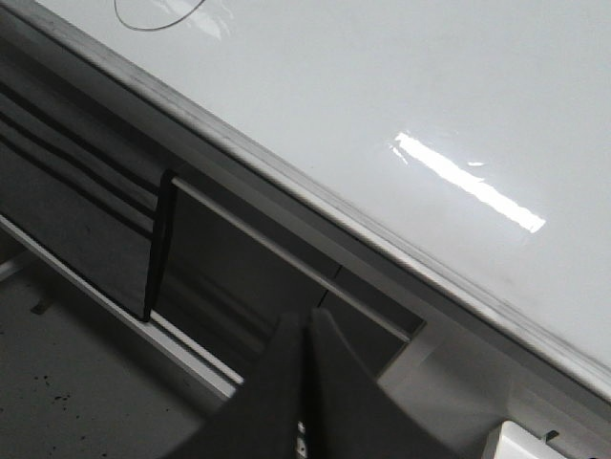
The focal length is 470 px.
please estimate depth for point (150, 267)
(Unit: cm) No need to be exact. 60 centimetres
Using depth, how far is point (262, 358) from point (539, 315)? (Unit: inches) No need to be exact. 12 inches
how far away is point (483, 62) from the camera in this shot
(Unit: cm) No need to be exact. 34 centimetres
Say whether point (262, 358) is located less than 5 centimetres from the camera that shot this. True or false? false
